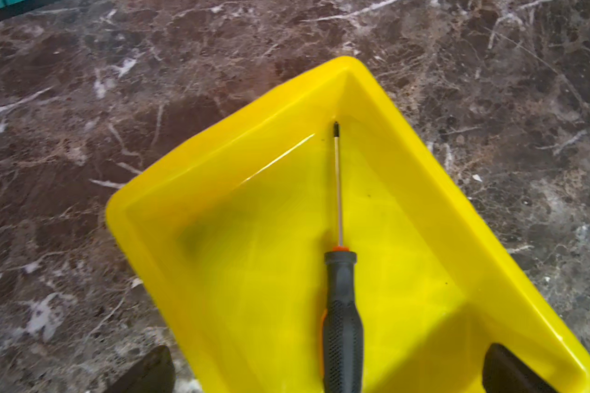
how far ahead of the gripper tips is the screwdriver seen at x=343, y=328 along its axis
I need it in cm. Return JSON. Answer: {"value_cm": 8.2}
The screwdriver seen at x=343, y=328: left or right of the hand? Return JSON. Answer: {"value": "right"}
